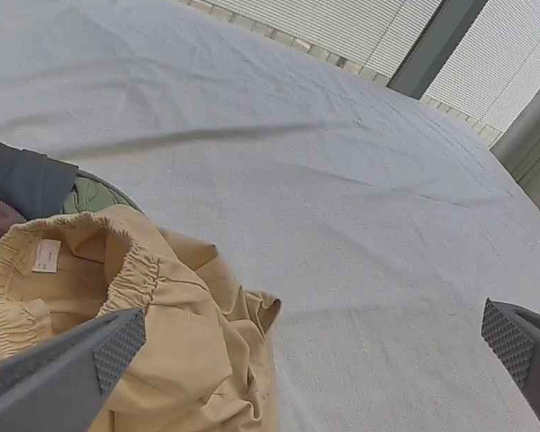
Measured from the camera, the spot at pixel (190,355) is 24.2 centimeters away.
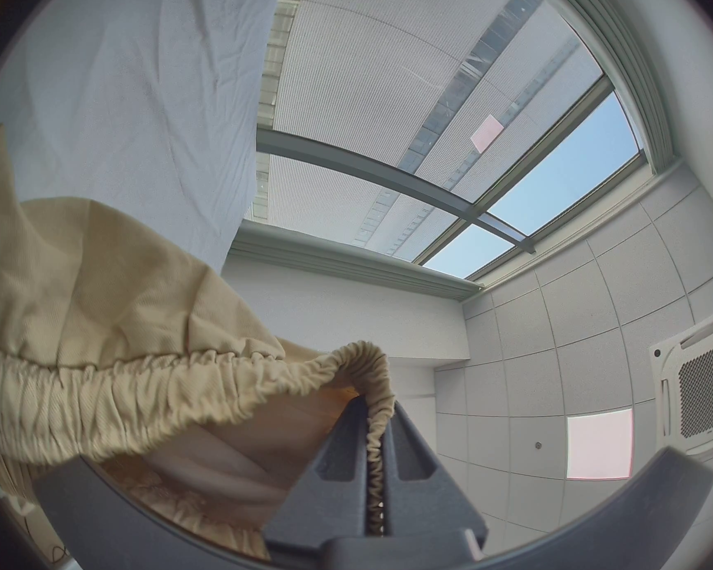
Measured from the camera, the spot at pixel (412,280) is 218.5 centimeters away.
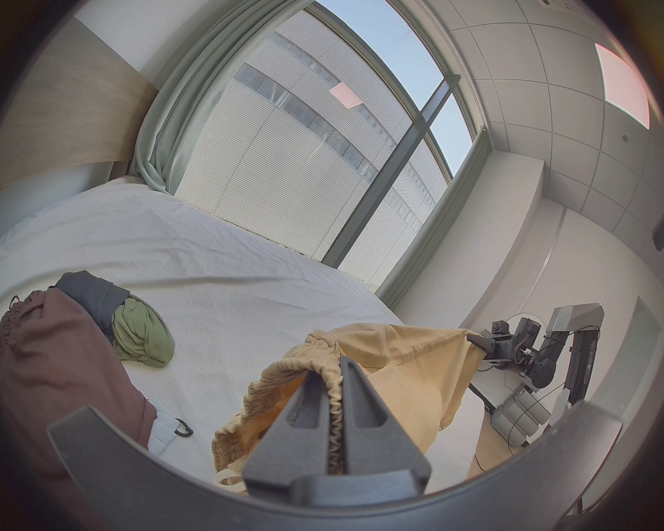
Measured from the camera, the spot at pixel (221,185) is 96.7 centimeters away.
